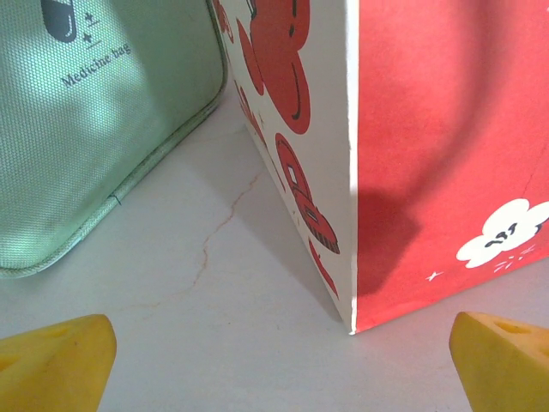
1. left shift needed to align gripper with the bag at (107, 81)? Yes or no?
Yes
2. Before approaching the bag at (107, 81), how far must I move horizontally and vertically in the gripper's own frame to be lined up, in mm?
111 millimetres to the left; 51 millimetres up
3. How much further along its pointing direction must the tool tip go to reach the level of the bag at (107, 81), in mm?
About 161 millimetres
